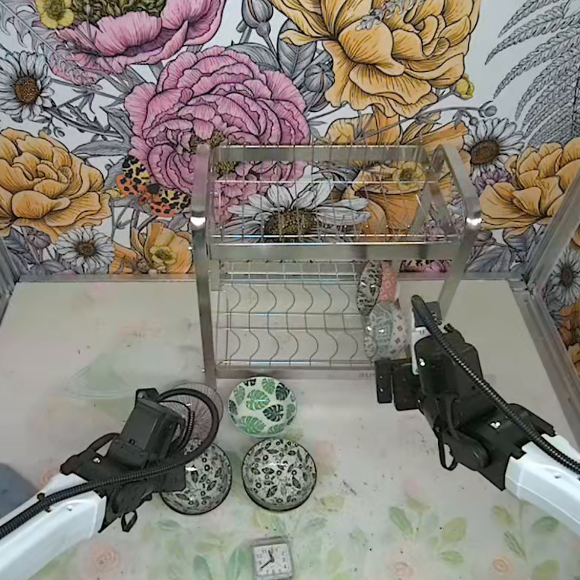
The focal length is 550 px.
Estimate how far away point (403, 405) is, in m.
0.76
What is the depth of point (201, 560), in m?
0.85
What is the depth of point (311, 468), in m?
0.87
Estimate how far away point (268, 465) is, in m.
0.90
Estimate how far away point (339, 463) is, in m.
0.96
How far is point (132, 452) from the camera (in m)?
0.67
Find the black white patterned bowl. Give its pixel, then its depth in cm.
(278, 474), 90.5 cm
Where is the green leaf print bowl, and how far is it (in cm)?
(257, 407), 100.6 cm
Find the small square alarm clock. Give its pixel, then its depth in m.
(271, 556), 0.832 m
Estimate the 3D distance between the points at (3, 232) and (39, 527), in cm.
82.0
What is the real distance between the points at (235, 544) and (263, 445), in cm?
15.7
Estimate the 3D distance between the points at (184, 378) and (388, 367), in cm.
44.2
